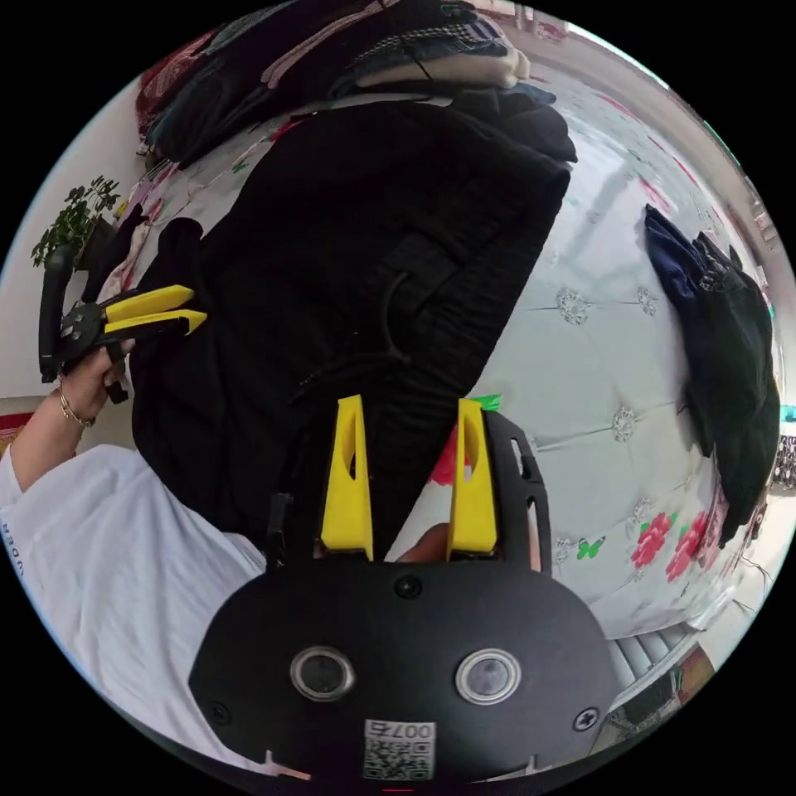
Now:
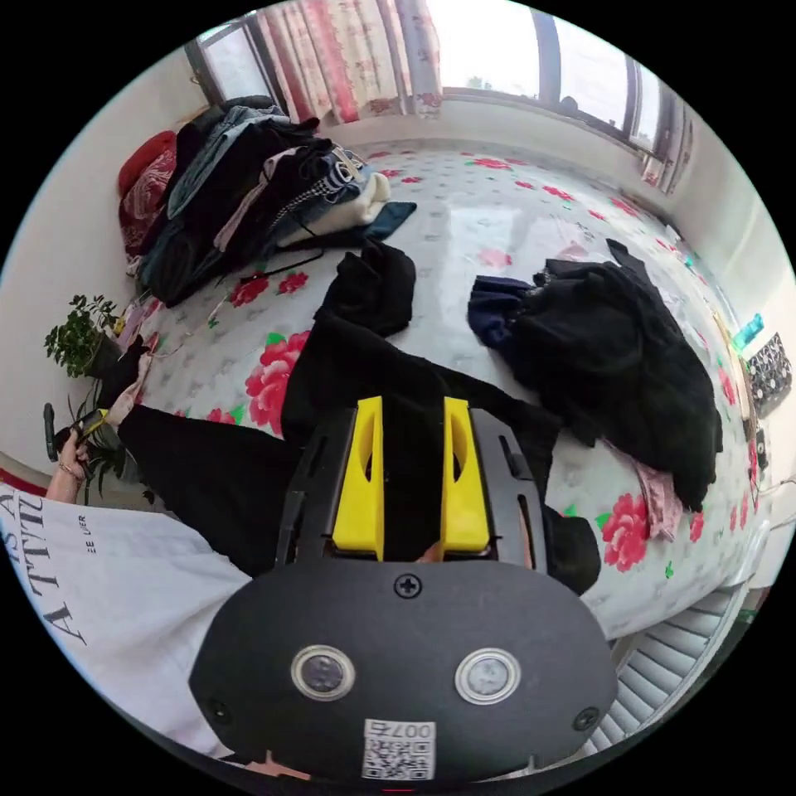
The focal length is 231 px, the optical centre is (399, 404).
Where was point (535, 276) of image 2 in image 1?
[695, 243]
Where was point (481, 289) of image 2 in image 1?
[659, 223]
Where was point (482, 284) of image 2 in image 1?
[658, 217]
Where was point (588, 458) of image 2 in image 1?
[701, 467]
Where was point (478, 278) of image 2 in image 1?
[649, 207]
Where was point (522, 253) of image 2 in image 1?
[675, 208]
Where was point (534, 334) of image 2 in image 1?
[725, 316]
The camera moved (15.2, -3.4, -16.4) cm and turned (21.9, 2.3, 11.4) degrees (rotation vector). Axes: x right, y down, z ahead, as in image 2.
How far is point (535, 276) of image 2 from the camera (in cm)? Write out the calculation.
Same point in image 1: (695, 243)
Lens distortion: too large to triangulate
Depth by eye ≈ 40.8 cm
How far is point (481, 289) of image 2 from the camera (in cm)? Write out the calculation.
Same point in image 1: (659, 223)
Lens distortion: too large to triangulate
Depth by eye ≈ 41.0 cm
